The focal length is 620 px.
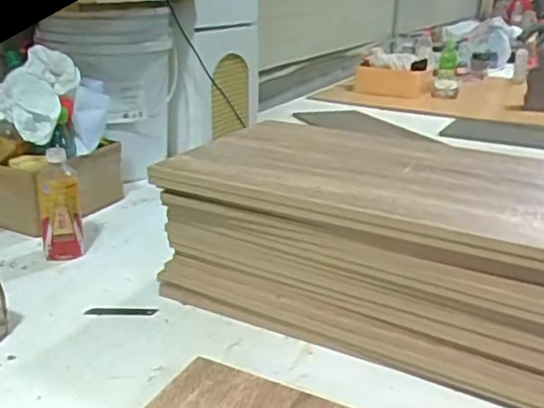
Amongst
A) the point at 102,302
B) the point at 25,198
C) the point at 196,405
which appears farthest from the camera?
the point at 25,198

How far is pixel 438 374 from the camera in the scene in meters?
0.737

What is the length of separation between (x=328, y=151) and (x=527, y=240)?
1.171ft

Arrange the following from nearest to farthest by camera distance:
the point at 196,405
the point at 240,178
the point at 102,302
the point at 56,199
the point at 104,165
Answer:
the point at 196,405 → the point at 240,178 → the point at 102,302 → the point at 56,199 → the point at 104,165

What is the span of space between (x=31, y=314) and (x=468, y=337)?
57.8 cm

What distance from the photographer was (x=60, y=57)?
110.8cm

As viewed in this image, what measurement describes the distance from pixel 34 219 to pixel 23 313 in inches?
12.09

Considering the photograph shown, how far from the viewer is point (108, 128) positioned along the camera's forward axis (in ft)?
4.262

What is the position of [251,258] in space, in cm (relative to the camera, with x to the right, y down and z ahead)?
(-2.8, 7.4, 83.4)

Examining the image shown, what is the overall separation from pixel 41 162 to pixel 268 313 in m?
0.502

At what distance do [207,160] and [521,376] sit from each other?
18.71 inches

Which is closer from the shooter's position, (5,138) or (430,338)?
(430,338)

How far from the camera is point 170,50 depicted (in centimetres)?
134.4

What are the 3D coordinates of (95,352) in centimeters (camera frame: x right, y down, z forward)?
(-22.0, 18.6, 76.0)

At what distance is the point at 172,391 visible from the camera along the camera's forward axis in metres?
0.651

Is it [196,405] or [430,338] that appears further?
[430,338]

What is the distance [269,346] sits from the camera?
815 millimetres

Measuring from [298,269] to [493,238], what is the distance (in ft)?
0.828

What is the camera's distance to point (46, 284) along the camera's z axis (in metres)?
0.928

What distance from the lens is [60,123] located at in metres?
1.074

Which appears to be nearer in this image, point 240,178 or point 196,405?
point 196,405

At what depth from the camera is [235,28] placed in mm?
1668

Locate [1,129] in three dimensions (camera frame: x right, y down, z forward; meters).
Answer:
(-0.468, -0.128, 1.044)
